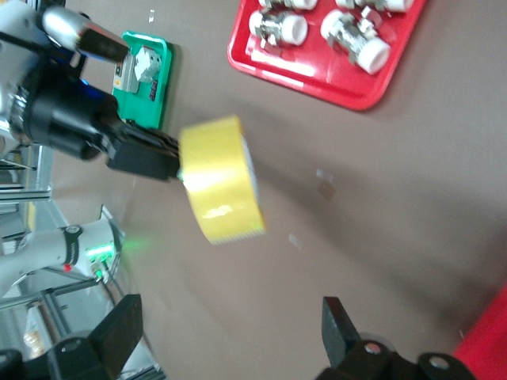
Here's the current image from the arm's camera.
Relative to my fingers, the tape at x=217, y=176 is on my left.
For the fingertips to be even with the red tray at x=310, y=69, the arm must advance 15 inches.
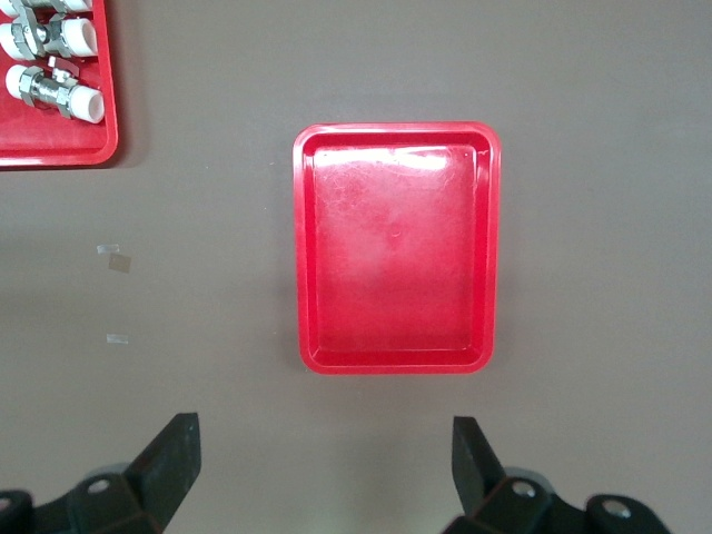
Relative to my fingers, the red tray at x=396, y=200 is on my right.
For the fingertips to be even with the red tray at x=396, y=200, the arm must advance 17 inches.
